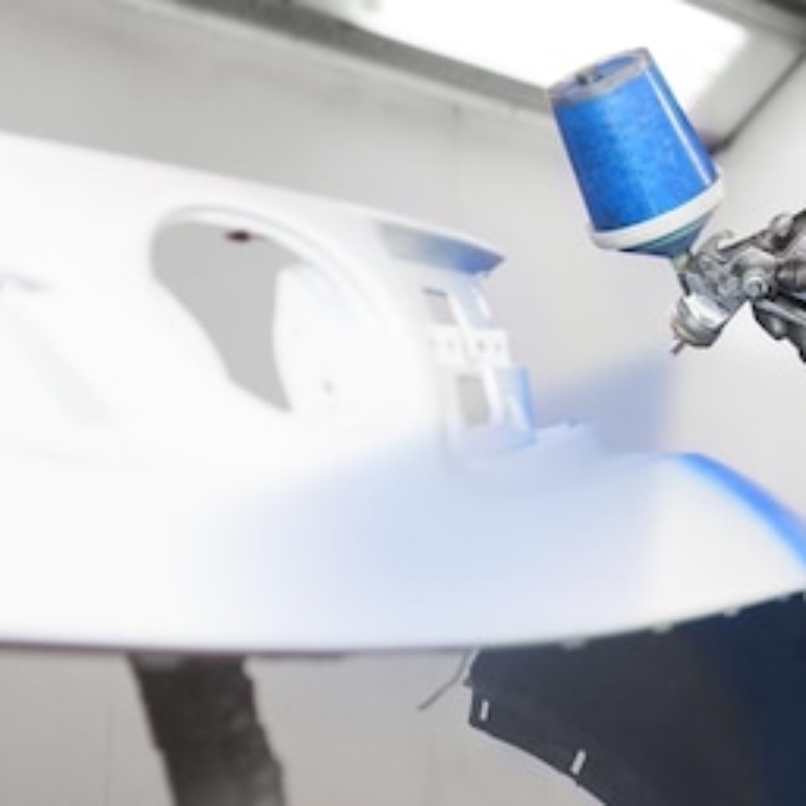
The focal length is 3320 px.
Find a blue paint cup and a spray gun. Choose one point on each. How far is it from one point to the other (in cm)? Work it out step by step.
Blue paint cup: pixel (634, 155), depth ≈ 245.8 cm
Spray gun: pixel (675, 212), depth ≈ 248.2 cm
Difference in the image plane ≈ 4.9 cm
Depth difference = 248.2 - 245.8 = 2.4 cm
Straight-line distance = sqrt(difference in the image plane^2 + depth difference^2) = sqrt(4.9^2 + 2.4^2) = 5.5 cm
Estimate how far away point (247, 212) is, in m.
2.034
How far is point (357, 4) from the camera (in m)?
3.090
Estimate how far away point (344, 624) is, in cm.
195.9
